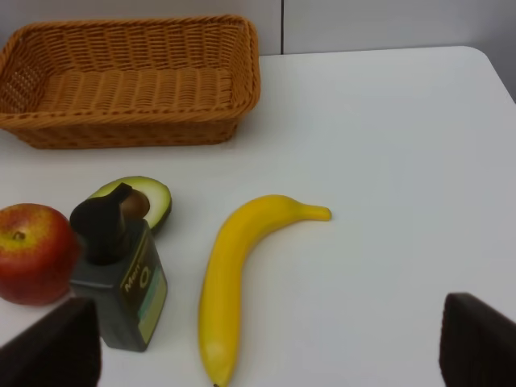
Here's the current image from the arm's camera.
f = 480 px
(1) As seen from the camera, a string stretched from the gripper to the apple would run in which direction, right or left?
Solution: left
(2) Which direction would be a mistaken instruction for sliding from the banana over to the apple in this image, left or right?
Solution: right
